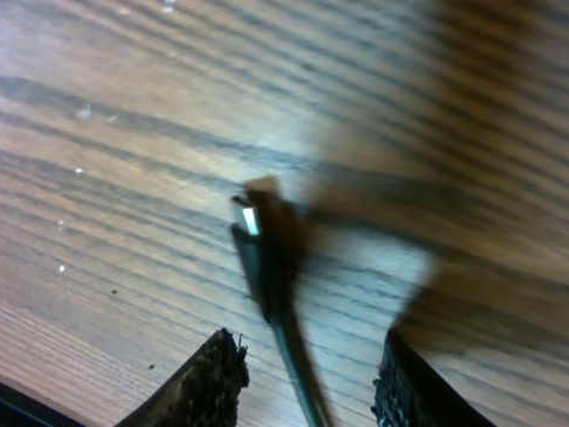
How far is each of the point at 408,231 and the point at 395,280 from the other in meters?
0.01

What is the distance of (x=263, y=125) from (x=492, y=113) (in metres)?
0.04

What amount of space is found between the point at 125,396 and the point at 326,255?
0.13m

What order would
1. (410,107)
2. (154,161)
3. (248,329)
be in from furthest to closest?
(248,329) → (154,161) → (410,107)

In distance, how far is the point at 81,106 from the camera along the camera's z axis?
0.09 meters

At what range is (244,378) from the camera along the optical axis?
112 mm

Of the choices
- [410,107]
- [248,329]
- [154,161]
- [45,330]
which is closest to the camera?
[410,107]

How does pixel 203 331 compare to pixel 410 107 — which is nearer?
pixel 410 107

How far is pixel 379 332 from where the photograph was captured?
0.09m

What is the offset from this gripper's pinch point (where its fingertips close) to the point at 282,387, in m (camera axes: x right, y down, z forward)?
(-0.008, 0.020, 0.026)

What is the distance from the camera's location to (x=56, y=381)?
18.4cm

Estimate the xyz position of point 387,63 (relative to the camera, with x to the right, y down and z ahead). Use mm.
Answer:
(16, -24, 60)

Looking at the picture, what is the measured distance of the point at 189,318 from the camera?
11.9 centimetres

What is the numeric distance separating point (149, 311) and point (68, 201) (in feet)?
0.13

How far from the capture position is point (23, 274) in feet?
0.46

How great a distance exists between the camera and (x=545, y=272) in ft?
0.22

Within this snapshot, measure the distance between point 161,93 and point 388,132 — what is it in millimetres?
46

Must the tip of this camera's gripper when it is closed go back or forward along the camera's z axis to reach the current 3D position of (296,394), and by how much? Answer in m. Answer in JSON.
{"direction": "forward", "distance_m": 0.022}

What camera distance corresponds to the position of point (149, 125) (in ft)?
0.28

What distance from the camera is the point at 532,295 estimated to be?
7.2 centimetres

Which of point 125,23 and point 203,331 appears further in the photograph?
point 203,331

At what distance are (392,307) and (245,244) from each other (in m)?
0.04

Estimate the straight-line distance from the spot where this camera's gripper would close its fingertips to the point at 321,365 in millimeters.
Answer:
16

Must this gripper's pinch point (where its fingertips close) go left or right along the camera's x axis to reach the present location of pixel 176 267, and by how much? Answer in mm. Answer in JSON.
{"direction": "left", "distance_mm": 37}

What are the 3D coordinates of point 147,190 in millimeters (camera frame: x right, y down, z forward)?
(-33, -6, 96)

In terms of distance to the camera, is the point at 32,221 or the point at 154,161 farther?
the point at 32,221

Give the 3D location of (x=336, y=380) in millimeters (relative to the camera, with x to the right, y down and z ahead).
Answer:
(15, 47, 109)
